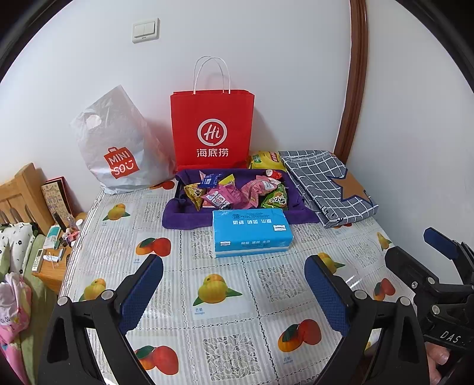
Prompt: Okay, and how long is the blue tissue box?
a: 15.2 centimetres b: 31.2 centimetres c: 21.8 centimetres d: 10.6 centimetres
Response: a: 15.2 centimetres

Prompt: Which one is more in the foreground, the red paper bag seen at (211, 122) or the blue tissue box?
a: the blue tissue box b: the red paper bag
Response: a: the blue tissue box

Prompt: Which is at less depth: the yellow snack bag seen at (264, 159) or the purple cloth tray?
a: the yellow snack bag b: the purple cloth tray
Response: b: the purple cloth tray

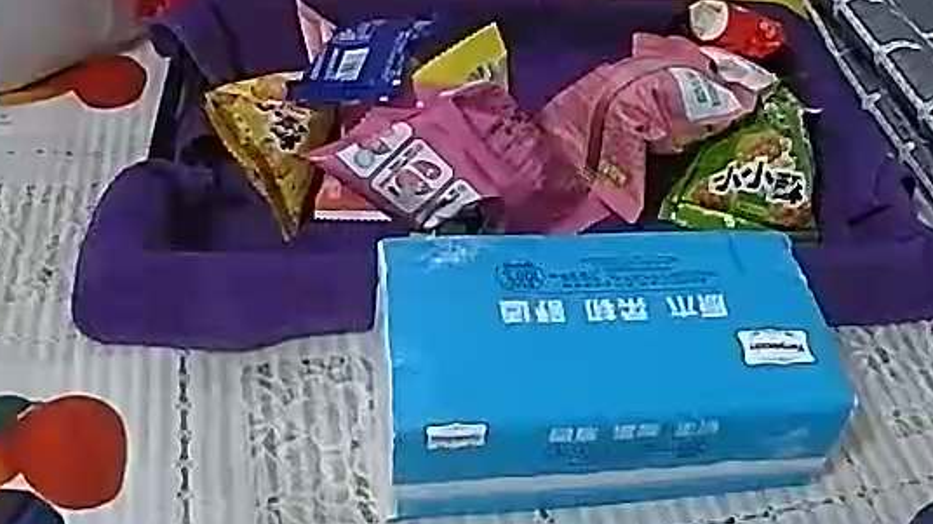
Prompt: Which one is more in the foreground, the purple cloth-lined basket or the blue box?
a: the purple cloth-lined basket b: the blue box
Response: b: the blue box

